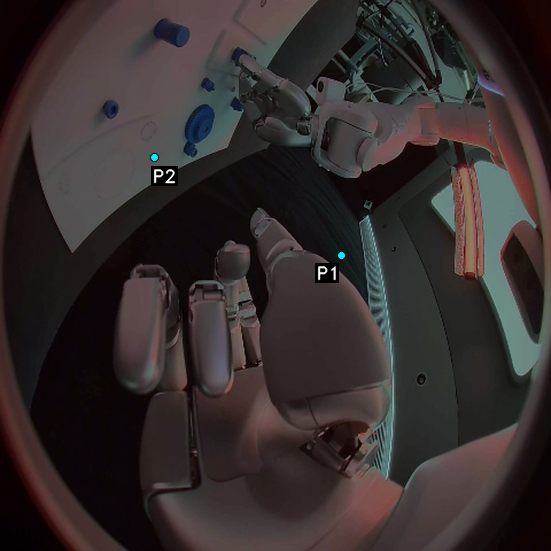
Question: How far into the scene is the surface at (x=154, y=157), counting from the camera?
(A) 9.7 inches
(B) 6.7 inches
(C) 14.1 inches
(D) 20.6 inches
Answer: (B) 6.7 inches

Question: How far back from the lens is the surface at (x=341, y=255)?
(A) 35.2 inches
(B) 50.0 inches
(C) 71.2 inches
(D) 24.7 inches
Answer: (C) 71.2 inches

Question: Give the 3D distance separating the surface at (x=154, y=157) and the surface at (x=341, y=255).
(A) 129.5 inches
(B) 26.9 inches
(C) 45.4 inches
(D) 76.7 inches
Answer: (D) 76.7 inches

